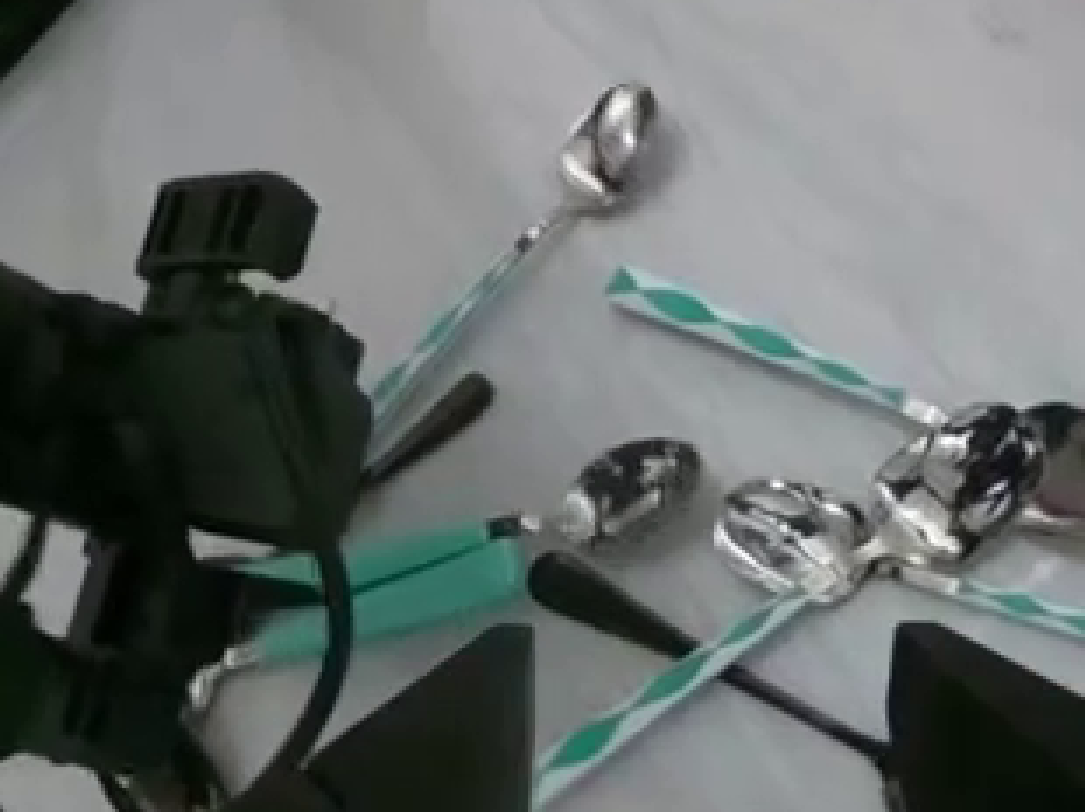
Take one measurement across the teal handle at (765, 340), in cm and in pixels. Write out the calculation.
True span ~ 12.6 cm
Edge pixels: (609, 281), (940, 407)
Span in pixels = sqrt((940 - 609)**2 + (407 - 281)**2) = 354 px
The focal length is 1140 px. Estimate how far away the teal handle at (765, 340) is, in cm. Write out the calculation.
Depth = focal length * true span / span in pixels = 1140 * 12.6 / 354 = 40.6 cm
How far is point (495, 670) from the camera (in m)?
0.092
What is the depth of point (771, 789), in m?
0.355
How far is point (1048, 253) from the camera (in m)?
0.365
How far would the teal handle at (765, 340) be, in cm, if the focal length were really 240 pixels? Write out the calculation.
Depth = focal length * true span / span in pixels = 240 * 12.6 / 354 = 8.5 cm
